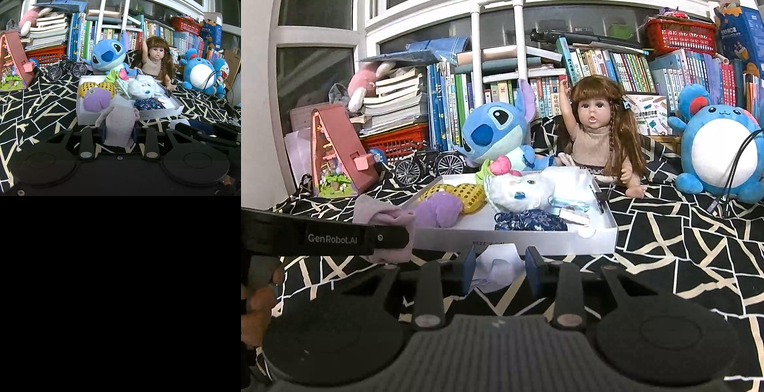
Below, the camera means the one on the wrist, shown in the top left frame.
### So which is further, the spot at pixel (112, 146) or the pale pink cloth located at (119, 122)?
That's the spot at pixel (112, 146).

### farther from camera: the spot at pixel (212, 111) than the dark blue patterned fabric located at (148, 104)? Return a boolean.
true

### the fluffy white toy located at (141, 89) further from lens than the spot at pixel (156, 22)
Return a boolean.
false

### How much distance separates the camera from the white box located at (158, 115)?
28.4 cm or so.

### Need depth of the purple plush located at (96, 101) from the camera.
Approximately 28.4 cm.

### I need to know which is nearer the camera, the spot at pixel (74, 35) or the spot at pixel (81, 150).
The spot at pixel (81, 150) is closer to the camera.

